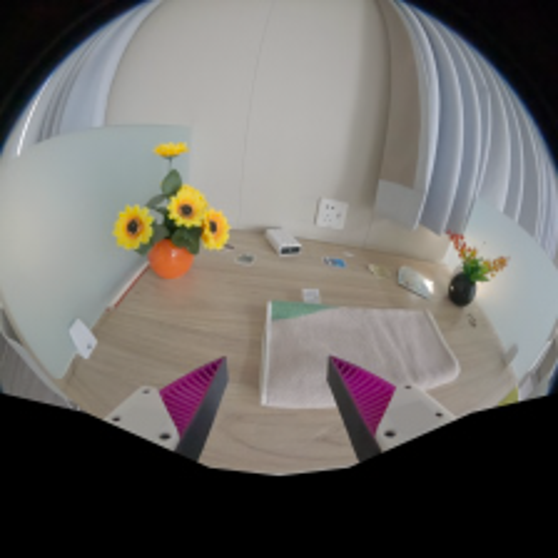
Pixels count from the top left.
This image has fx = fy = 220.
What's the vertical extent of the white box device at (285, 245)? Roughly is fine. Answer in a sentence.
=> It's 3cm tall.
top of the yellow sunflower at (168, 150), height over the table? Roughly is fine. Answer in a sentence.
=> It reaches 27cm.
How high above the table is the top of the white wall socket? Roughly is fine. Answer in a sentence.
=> Its top is 14cm up.
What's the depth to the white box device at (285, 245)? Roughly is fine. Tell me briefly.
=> Close to 56cm.
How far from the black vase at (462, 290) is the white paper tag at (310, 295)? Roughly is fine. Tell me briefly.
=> 47cm or so.
